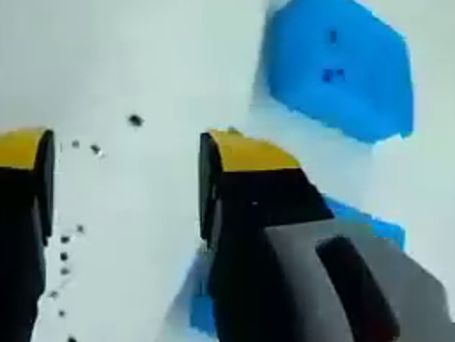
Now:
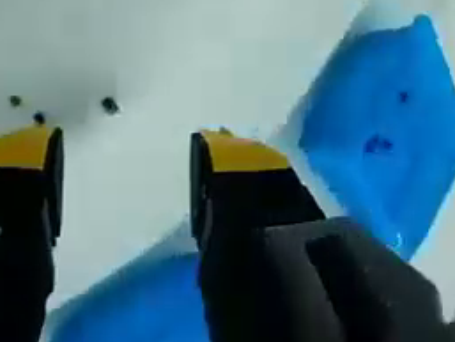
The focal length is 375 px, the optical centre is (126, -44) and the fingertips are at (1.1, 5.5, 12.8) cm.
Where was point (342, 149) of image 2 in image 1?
[306, 86]
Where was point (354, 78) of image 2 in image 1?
[287, 37]
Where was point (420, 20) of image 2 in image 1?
out of view
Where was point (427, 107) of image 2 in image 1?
[356, 35]
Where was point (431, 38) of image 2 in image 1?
out of view
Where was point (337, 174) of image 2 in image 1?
[312, 105]
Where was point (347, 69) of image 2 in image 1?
[279, 33]
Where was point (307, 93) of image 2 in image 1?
[259, 62]
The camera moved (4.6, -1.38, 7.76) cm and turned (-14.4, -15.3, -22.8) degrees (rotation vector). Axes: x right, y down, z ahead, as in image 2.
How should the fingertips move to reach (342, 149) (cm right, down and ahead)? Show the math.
Match in image 1: (306, 86)
Lens distortion: too large to triangulate
Depth: about 16.3 cm
Right of the camera: about 12.1 cm
Down from the camera: about 10.8 cm
From the fingertips = (right, down, depth) - fingertips = (12.1, 10.8, 16.3) - (1.1, 5.5, 12.8) = (11.0, 5.3, 3.5) cm
Between the fingers? no
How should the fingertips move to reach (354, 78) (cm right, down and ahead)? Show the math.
Match in image 1: (287, 37)
Lens distortion: too large to triangulate
Depth: about 20.2 cm
Right of the camera: about 14.9 cm
Down from the camera: about 8.0 cm
From the fingertips = (right, down, depth) - fingertips = (14.9, 8.0, 20.2) - (1.1, 5.5, 12.8) = (13.8, 2.5, 7.4) cm
Between the fingers? no
